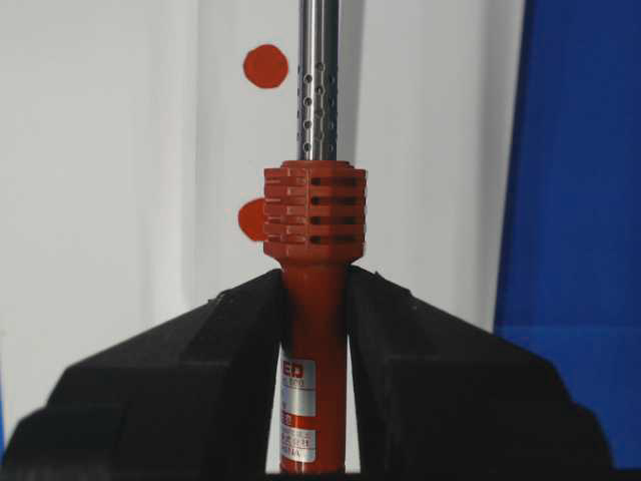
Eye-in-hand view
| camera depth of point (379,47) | 269 mm |
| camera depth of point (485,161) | 287 mm |
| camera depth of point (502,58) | 276 mm |
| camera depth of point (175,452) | 69 mm |
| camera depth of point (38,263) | 274 mm |
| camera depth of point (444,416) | 75 mm |
